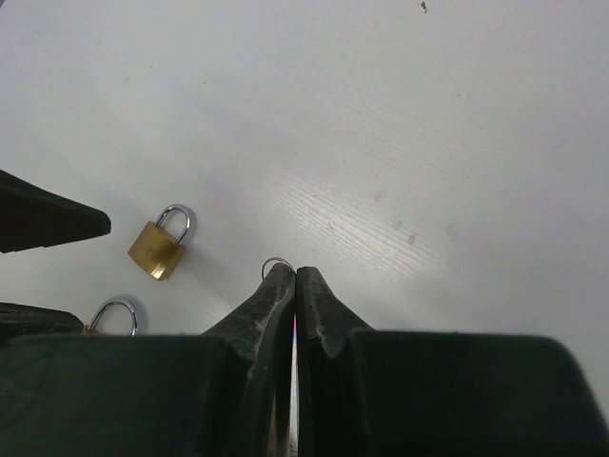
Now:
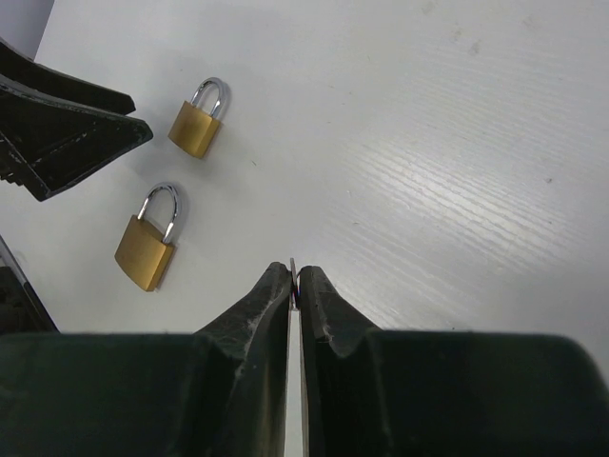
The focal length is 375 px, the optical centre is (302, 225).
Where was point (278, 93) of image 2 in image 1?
[246, 234]
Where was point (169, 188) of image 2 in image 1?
[127, 303]
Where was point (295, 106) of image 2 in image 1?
[262, 249]
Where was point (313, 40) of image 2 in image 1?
[280, 193]
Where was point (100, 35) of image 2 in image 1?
[37, 117]
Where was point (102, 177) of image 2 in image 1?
[38, 275]
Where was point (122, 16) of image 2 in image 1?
[67, 105]
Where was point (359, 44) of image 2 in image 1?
[321, 208]
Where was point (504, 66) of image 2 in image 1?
[433, 257]
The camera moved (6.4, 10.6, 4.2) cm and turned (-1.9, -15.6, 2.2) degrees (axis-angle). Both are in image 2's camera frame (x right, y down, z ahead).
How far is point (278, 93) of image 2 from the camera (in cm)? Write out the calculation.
Match in image 1: (246, 234)
Lens distortion: small
With the camera's turn undone = (246, 234) rotated by (1.9, 15.6, -2.2) degrees = (349, 222)
Disparity in y = 222 - 93 = 129 px
Pixels from centre = 222 - 225 = -3 px
Depth = (focal length * move down - pixels from centre * move ahead) / disparity = (375 * 10.6 - (-3) * 4.2) / 129 = (3975 - (-12.6)) / 129 = 3987.6 / 129 = 30.9 cm
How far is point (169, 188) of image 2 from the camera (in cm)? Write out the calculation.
Match in image 1: (127, 303)
Lens distortion: small
With the camera's turn undone = (127, 303) rotated by (1.9, 15.6, -2.2) degrees = (243, 289)
Disparity in y = 289 - 188 = 101 px
Pixels from centre = 289 - 225 = 64 px
Depth = (focal length * move down - pixels from centre * move ahead) / disparity = (375 * 10.6 - 64 * 4.2) / 101 = (3975 - 268.8) / 101 = 3706.2 / 101 = 36.7 cm
